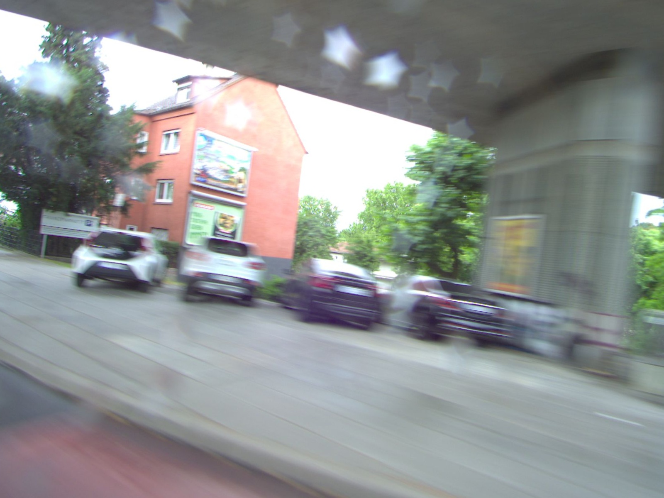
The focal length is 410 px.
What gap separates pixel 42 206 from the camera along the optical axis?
1911 centimetres

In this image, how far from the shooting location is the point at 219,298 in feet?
37.4

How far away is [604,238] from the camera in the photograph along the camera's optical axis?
8.41 metres

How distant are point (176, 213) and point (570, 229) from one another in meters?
19.6

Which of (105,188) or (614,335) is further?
(105,188)

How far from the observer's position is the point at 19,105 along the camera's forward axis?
16.2 metres

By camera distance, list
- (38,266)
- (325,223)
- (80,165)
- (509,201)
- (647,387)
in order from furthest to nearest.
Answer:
(325,223) → (80,165) → (38,266) → (509,201) → (647,387)

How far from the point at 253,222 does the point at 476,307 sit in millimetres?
19210

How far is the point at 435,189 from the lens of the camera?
2430 centimetres

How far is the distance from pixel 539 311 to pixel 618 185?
294 centimetres

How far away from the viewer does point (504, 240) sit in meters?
10.5

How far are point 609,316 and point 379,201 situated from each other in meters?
67.3

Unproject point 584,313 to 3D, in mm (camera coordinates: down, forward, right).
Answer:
(1286, 8480, 5186)

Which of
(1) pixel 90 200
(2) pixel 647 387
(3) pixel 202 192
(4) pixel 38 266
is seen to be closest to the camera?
(2) pixel 647 387

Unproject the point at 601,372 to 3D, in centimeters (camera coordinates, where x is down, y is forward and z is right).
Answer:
(239, 826, 543)

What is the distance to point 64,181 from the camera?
16929mm

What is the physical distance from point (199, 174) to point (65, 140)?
22.3ft

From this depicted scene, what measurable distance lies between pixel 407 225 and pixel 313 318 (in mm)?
14357

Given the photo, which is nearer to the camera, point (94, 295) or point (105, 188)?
point (94, 295)

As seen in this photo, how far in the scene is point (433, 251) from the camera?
22270 mm

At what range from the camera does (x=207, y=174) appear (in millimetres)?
23059

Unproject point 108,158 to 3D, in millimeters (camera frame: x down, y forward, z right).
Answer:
(-3737, 17642, -9634)

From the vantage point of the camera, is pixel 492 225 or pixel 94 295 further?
pixel 492 225
